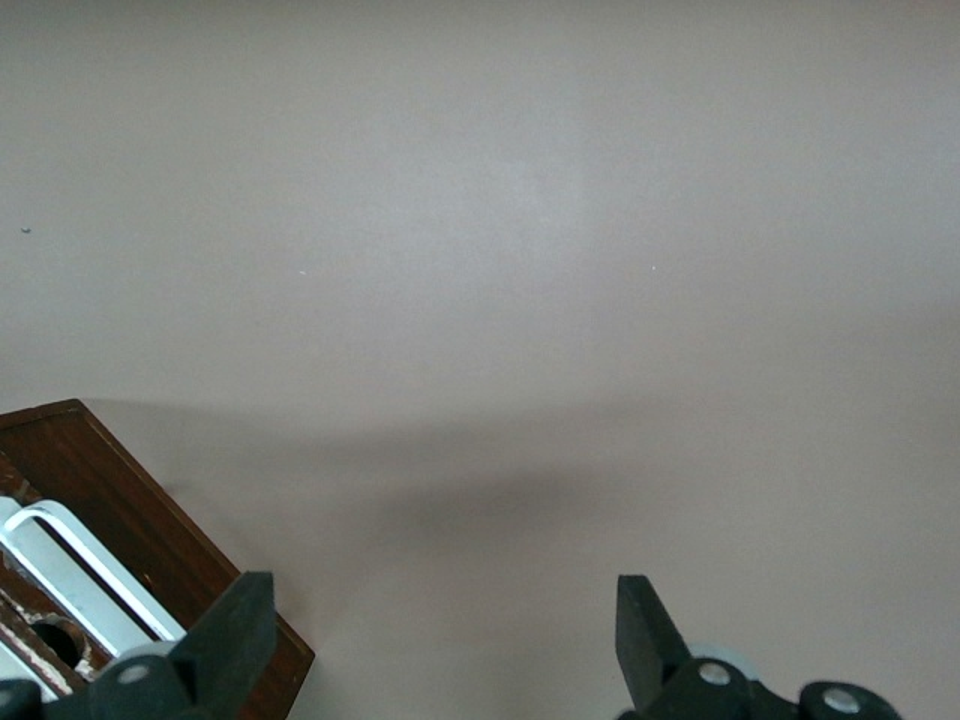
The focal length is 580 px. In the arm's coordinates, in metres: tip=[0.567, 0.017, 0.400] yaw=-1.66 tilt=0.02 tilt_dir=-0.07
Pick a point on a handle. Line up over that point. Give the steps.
Handle: at (75, 563)
Going straight down, the gripper lands at: (469, 361)
Error right in the image ≈ -0.285 m
Error up in the image ≈ -0.124 m
Image right, in the arm's axes = (cos(yaw), sin(yaw)) = (cos(-1.66), sin(-1.66)) = (-0.089, -0.996)
Image up, in the arm's axes = (-sin(yaw), cos(yaw)) = (0.996, -0.089)
Move = error right · image right + error up · image up = -0.285 · (-0.089, -0.996) + (-0.124) · (0.996, -0.089) = (-0.098, 0.295) m
Goal = tip + move = (0.567, 0.017) + (-0.098, 0.295) = (0.469, 0.312) m
Distance to move = √((-0.098)² + 0.295²) = 0.311 m
Already lined up (within 0.02 m)? 0.311 ≥ 0.02, so no
